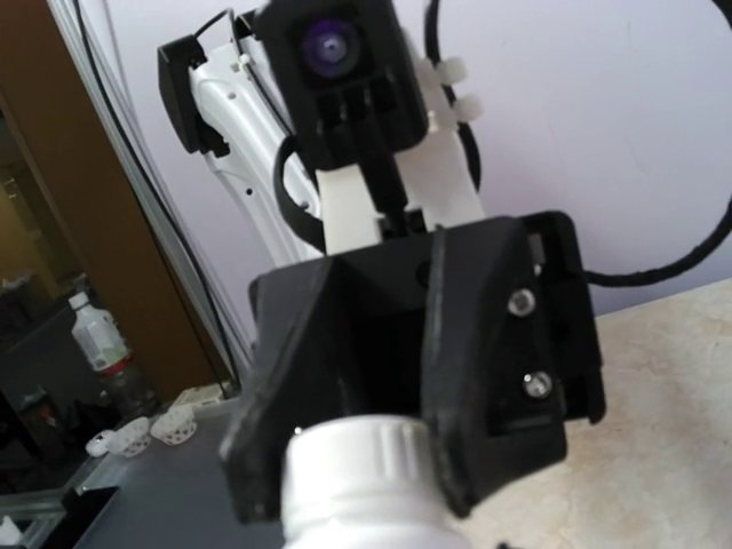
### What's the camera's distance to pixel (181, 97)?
39.1 cm

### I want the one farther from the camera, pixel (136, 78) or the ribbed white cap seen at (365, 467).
Pixel (136, 78)

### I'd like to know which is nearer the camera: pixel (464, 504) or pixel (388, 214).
Pixel (464, 504)

